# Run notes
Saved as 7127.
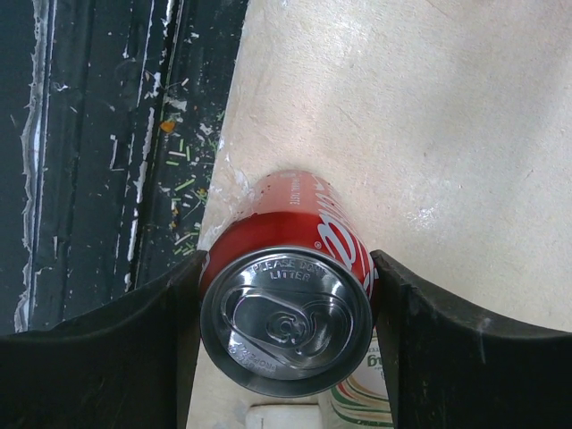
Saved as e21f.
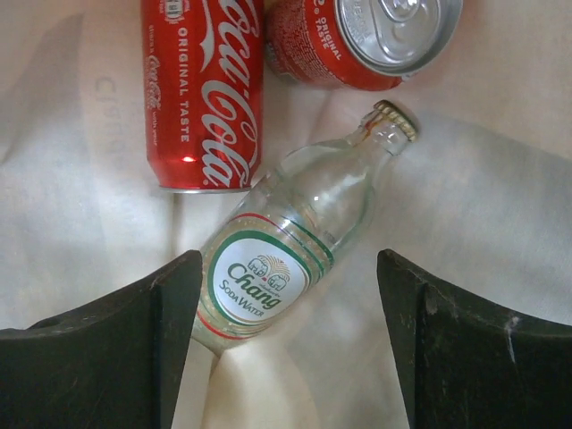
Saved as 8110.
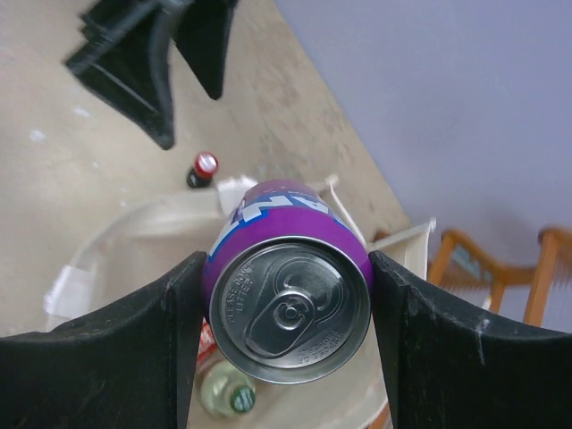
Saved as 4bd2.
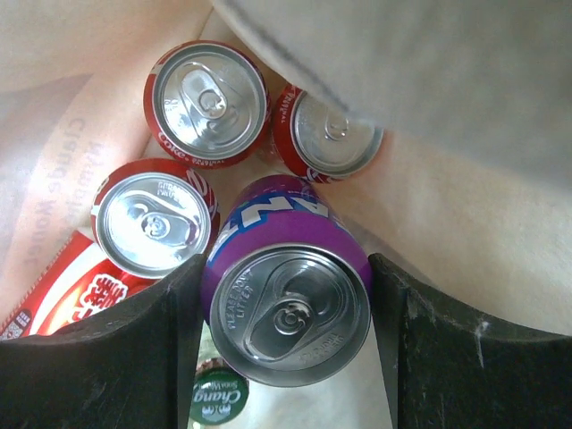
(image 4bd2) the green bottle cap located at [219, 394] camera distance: 14.3 cm
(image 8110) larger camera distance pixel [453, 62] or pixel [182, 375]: Pixel [453, 62]
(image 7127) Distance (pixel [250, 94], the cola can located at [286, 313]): 13.9 cm
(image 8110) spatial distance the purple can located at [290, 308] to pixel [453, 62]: 55.7 cm
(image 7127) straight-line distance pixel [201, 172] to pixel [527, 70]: 20.0 cm
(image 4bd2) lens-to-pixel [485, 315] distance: 7.9 cm
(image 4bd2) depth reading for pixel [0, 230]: 21.5 cm
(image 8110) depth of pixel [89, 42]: 21.2 cm
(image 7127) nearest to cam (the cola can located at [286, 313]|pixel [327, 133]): The cola can located at [286, 313]
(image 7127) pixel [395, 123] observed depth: 20.3 cm
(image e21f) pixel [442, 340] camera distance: 8.7 cm
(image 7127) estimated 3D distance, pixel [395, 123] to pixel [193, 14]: 13.0 cm
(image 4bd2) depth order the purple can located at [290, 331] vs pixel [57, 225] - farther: Pixel [57, 225]
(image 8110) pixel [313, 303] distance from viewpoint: 11.8 cm
